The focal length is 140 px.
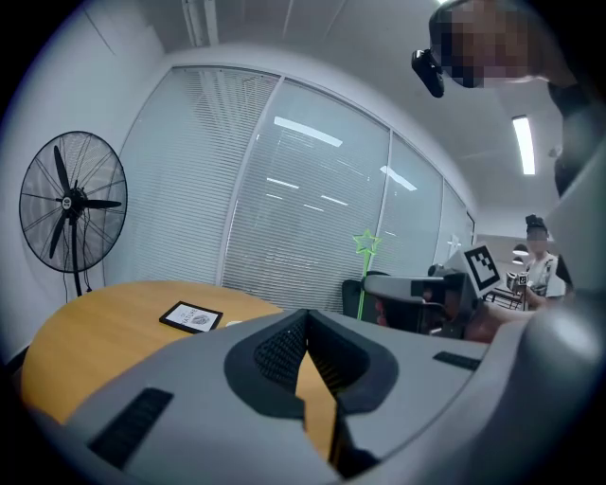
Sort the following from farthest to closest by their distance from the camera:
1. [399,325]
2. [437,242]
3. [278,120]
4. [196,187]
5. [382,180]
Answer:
1. [437,242]
2. [382,180]
3. [278,120]
4. [196,187]
5. [399,325]

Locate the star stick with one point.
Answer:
(365, 244)

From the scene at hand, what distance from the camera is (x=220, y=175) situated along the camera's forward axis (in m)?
0.76

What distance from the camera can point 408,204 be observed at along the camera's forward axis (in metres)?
1.18

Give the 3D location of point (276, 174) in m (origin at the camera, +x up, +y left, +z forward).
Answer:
(0.435, 0.177, 0.863)

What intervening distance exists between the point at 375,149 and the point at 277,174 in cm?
88.2

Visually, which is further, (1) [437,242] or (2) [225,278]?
(1) [437,242]

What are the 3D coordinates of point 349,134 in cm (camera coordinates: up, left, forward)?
(86.1, -36.4, 96.1)

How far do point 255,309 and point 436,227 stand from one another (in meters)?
2.05

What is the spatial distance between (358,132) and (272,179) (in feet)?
2.77

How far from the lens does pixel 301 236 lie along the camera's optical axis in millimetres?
947

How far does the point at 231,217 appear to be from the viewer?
809 millimetres

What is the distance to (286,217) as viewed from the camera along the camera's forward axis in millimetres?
909

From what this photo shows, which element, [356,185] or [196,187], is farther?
[356,185]

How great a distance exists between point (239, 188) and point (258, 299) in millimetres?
671

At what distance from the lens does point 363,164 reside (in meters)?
1.01

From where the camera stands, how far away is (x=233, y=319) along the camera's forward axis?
511mm

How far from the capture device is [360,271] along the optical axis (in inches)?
43.37
